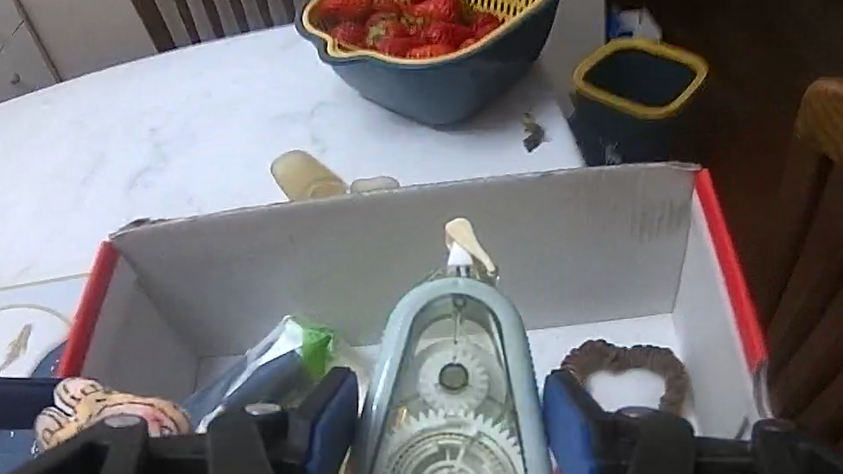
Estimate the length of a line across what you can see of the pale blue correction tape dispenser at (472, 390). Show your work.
Real span ~ 3.5 cm
Endpoints: (369, 390), (536, 390)
Span in the image = 536 - 369 = 167 px
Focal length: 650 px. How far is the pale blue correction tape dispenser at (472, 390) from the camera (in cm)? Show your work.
Depth = focal length * real span / span in the image = 650 * 3.5 / 167 = 13.6 cm
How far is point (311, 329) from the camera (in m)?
0.33
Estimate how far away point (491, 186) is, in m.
0.27
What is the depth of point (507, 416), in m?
0.13
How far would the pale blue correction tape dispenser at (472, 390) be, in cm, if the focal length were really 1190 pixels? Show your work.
Depth = focal length * real span / span in the image = 1190 * 3.5 / 167 = 24.9 cm
